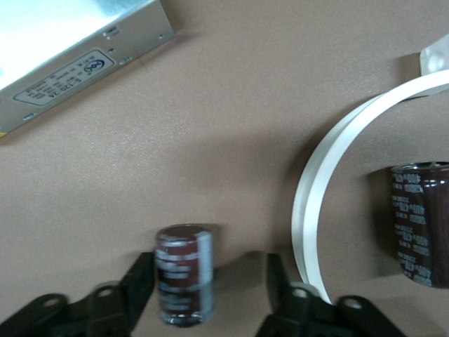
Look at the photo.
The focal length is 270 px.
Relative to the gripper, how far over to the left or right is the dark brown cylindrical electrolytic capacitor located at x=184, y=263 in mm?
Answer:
left 10
